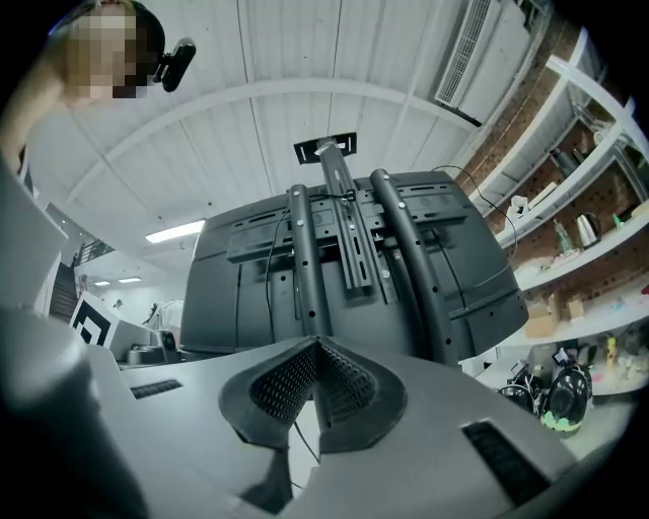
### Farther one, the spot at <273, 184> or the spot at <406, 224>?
The spot at <273, 184>.

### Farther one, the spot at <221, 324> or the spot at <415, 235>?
The spot at <221, 324>.

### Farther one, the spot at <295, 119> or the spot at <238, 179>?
The spot at <238, 179>.

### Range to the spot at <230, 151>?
1.311 meters.

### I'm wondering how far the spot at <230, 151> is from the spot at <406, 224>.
1.906 meters.

